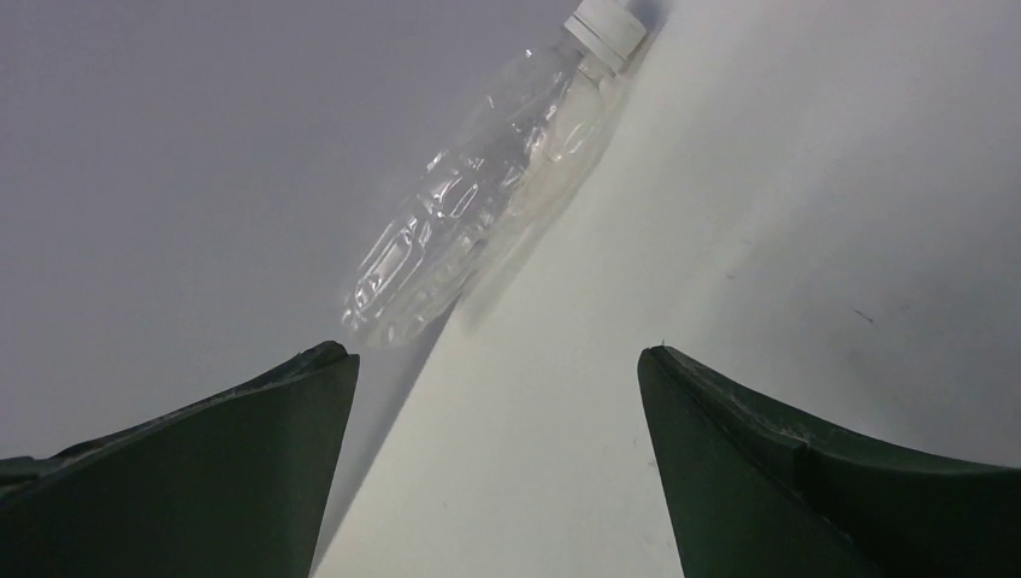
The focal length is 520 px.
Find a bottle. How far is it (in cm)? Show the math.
Pixel: (519, 159)
Edges: (454, 145), (541, 214)
Apparent size = √((541 − 454)² + (214 − 145)²) = 111 px
Physical size ≈ 5.9 cm
Distance = focal length × physical size / apparent size = 520 × 5.9 / 111 = 27.6 cm
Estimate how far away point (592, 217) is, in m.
0.248
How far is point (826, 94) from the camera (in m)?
0.163
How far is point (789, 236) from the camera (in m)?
0.169
